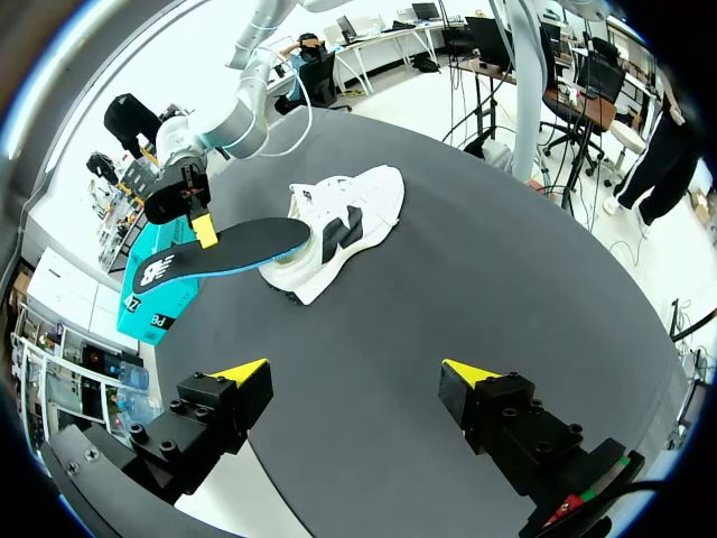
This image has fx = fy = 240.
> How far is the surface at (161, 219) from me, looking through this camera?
0.267 m
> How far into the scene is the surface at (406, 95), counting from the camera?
2.134 m
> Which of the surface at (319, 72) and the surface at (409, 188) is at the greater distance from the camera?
the surface at (319, 72)
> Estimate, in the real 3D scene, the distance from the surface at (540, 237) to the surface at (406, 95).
2.754 m
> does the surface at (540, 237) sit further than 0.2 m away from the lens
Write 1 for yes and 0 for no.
1
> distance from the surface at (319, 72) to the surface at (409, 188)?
2.156 m
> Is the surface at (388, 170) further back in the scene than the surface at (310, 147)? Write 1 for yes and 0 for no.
0
